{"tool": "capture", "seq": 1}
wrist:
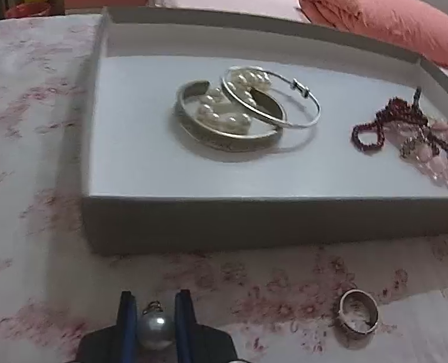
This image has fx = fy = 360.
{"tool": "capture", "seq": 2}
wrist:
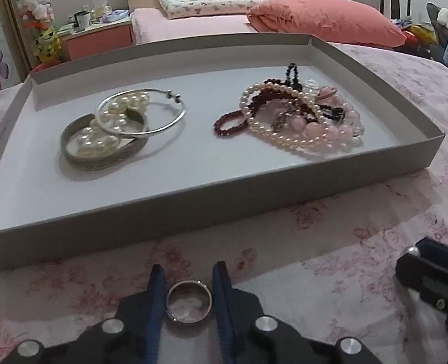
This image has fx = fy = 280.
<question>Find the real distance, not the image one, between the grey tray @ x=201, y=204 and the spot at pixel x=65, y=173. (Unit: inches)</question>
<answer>approximately 4.2 inches</answer>
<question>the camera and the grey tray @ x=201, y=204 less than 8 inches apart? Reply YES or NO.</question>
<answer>YES</answer>
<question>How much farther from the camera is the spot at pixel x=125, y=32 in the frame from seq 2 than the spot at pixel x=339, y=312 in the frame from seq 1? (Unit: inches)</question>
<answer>56.0 inches</answer>
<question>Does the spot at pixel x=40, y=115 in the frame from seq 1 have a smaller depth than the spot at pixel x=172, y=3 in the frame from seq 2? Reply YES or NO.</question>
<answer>YES</answer>
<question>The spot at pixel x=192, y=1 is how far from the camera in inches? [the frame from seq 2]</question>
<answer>approximately 59.3 inches</answer>
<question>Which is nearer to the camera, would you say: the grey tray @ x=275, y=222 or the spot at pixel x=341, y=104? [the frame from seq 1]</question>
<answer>the grey tray @ x=275, y=222</answer>
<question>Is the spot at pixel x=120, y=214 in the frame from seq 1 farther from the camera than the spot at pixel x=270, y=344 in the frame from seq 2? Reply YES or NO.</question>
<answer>YES</answer>
